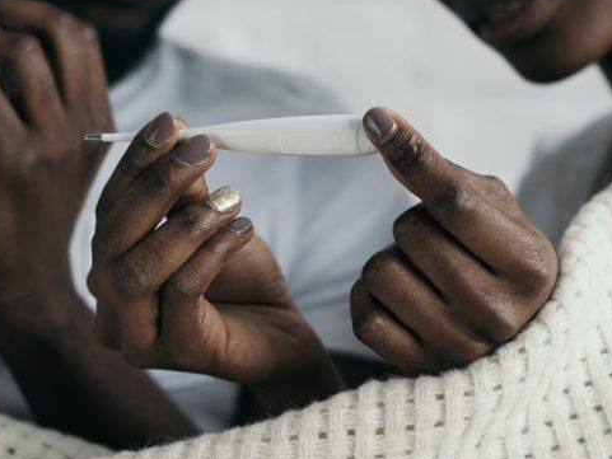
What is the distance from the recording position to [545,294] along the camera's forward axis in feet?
1.86

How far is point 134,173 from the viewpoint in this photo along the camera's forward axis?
21.4 inches

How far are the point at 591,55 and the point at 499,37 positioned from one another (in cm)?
6

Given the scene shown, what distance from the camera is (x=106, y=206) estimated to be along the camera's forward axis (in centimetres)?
56

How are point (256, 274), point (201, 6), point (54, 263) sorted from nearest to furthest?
point (256, 274) → point (54, 263) → point (201, 6)

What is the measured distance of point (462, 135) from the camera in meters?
1.25

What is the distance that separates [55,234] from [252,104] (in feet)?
1.11

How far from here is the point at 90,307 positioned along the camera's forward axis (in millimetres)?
848

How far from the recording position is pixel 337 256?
965 mm

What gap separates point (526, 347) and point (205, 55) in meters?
0.66

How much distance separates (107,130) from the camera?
0.79 meters

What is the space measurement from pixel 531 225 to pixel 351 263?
1.32 ft

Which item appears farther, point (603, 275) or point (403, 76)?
point (403, 76)

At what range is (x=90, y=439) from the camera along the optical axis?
2.55 feet

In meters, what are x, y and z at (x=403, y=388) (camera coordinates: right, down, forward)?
(0.04, 0.07, 0.56)

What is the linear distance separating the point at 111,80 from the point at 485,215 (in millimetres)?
593

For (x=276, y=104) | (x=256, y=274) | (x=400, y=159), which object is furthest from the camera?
(x=276, y=104)

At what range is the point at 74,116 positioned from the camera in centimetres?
76

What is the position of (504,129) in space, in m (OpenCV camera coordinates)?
(0.19, -0.10, 1.26)

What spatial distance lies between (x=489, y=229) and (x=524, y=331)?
2.2 inches

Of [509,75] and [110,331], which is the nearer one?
[110,331]

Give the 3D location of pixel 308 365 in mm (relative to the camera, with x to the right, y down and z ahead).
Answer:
(1, 71, 662)

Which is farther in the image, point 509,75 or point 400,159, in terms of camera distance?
point 509,75
